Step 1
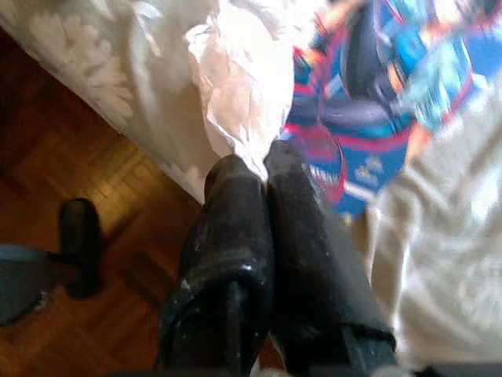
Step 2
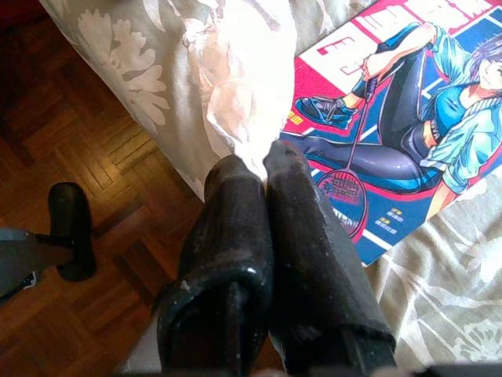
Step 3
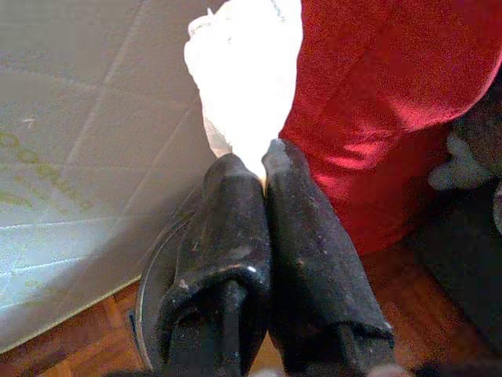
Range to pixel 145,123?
336mm.
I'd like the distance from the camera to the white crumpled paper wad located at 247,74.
97mm.
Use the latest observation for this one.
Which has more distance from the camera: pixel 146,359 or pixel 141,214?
Pixel 141,214.
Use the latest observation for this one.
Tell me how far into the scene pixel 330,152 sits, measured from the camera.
306mm.
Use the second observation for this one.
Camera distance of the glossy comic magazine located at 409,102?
215mm.
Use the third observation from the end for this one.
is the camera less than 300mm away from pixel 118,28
Yes.
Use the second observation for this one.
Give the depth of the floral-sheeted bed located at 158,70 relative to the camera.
236mm.
